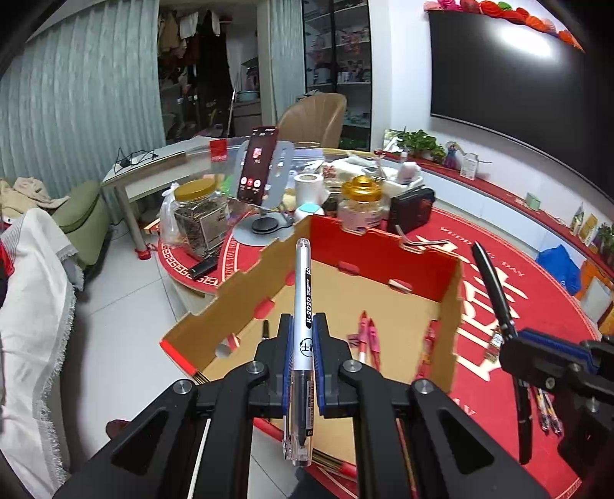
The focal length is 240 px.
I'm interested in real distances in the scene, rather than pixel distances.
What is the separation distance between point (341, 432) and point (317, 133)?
55.95 inches

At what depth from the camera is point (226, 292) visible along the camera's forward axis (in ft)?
0.853

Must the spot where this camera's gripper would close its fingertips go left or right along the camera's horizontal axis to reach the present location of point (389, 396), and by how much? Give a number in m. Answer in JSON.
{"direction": "right", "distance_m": 0.028}

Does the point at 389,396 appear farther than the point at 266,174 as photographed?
No

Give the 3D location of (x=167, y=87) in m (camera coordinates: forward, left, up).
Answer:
(2.629, 2.236, 2.908)

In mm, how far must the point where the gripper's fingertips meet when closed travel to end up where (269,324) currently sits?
189

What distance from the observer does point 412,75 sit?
4.610 ft

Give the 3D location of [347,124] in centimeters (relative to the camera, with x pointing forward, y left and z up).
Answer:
(201.0, -46.0, 136.3)

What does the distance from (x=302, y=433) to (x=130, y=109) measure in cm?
228.7

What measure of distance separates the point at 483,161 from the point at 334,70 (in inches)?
64.84

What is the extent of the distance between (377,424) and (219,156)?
633mm

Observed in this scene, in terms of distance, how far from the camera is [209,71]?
2.710 meters

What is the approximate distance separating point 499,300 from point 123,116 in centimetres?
231.9

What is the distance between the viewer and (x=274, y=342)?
0.316 feet

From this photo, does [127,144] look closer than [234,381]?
No

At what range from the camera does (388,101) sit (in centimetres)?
170.5

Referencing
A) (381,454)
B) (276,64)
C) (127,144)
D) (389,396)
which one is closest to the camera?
(381,454)

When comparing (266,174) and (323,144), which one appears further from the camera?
(323,144)

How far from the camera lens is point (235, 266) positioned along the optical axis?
1.358 feet

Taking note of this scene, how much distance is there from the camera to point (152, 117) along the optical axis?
142.4 centimetres

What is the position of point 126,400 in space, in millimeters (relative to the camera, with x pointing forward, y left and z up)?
(529, 598, -473)

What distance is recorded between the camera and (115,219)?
1.617m

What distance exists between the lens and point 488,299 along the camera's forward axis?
317 mm

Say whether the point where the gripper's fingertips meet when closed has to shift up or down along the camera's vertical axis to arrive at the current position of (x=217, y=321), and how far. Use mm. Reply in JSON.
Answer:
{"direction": "down", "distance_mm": 35}

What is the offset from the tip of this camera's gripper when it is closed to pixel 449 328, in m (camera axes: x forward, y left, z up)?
(0.086, -0.165, -0.039)

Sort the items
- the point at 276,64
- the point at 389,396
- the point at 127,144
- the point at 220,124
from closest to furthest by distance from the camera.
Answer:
the point at 389,396
the point at 127,144
the point at 276,64
the point at 220,124

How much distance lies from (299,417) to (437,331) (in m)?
0.249
